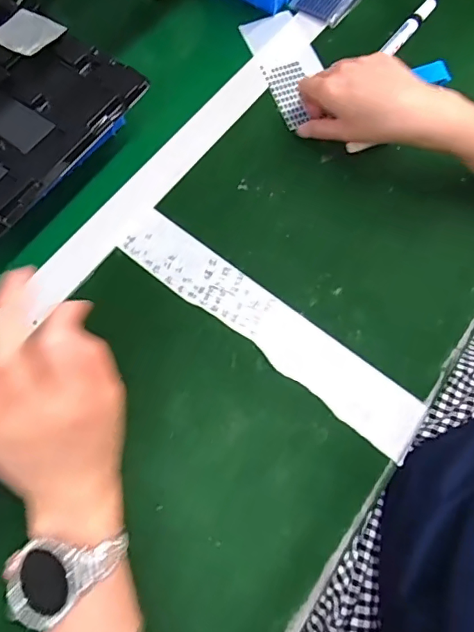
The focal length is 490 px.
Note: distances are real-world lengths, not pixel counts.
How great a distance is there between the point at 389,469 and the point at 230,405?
13.1 centimetres

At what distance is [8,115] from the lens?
0.41m

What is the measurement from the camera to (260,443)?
41.1 cm

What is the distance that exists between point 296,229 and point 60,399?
0.864 ft

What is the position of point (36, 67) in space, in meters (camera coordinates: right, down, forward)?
(-0.193, -0.237, 0.427)

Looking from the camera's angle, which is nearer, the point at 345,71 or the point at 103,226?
the point at 345,71

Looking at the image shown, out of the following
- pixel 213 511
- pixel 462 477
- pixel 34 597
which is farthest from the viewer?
pixel 462 477

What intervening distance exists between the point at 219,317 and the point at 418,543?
9.53 inches

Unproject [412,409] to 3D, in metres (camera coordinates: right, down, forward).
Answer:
(0.140, 0.070, 0.416)

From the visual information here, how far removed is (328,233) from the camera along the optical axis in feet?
1.51

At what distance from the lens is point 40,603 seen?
0.32m

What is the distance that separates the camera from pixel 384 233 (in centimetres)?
45.6

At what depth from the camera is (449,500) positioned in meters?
0.43

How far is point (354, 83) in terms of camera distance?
40.3cm

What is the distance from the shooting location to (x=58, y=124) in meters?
0.41

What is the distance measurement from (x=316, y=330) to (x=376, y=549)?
0.21 meters

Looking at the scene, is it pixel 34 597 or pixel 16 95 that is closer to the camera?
pixel 34 597

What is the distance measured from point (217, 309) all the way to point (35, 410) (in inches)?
7.49

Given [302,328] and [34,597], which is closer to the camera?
[34,597]

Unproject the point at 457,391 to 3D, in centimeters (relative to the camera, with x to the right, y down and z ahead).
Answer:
(22.2, 7.0, 52.0)

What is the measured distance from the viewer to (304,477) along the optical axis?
40.4 cm

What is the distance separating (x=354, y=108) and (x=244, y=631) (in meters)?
0.40

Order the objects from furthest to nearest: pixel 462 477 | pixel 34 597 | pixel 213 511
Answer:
pixel 462 477
pixel 213 511
pixel 34 597
